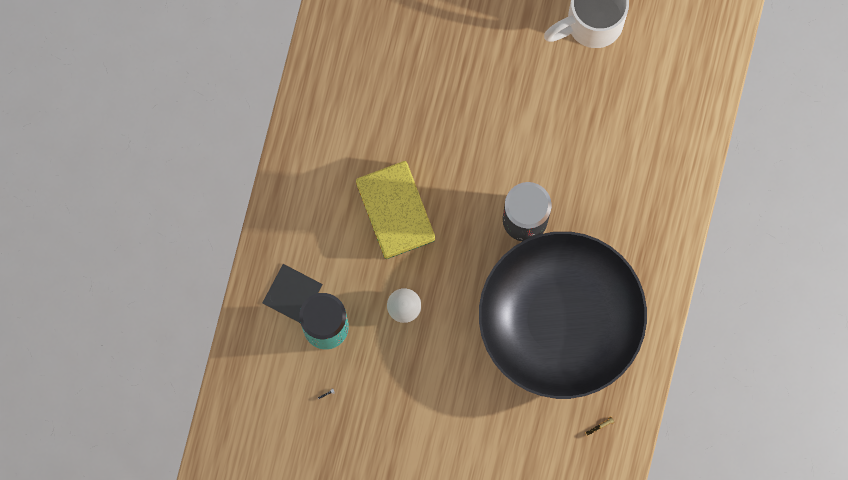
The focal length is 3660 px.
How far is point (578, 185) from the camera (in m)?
4.280
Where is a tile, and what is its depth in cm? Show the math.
Location: (290, 292)
Edges: (281, 313), (302, 274)
Apparent span = sqrt((302 - 281)^2 + (313 - 274)^2) = 44 px
Actual span: about 5.1 cm
Distance from the camera = focal length * actual span / apparent span = 3660 * 5.1 / 44 = 424.2 cm
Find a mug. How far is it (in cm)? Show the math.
Location: (591, 22)
Edges: (554, 24), (623, 24)
Apparent span = 623 - 554 = 69 px
Actual span: about 8.0 cm
Distance from the camera = focal length * actual span / apparent span = 3660 * 8.0 / 69 = 424.3 cm
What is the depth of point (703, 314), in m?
5.151
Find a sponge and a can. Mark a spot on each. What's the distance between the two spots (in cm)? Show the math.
Sponge: at (395, 210), depth: about 424.5 cm
Can: at (526, 211), depth: about 414.1 cm
Gap in the image plane: about 14.9 cm
Depth gap = 424.5 - 414.1 = 10.4 cm
Straight-line distance = sqrt(gap in the image plane^2 + depth gap^2) = sqrt(14.9^2 + 10.4^2) = 18.2 cm
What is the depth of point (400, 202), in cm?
424.7
